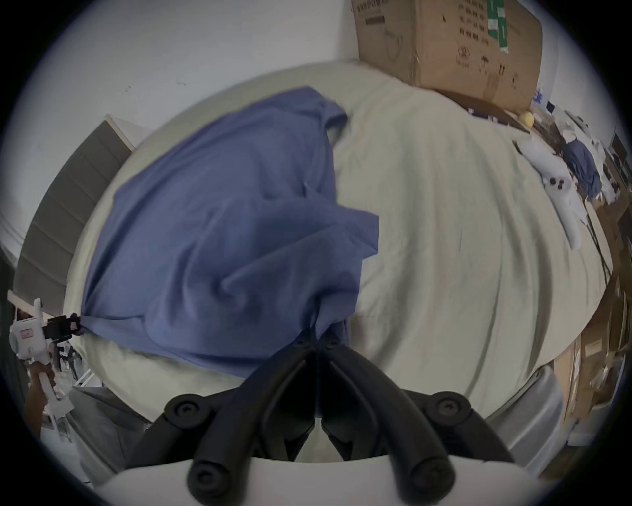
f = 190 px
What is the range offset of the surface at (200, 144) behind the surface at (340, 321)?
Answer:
0.148m
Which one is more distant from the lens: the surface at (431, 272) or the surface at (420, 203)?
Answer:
The surface at (420, 203)
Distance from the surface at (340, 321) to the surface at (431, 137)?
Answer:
0.255m
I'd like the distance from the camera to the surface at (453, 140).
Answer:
0.184m
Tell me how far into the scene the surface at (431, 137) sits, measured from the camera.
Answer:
0.190m
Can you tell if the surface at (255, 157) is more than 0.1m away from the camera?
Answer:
Yes
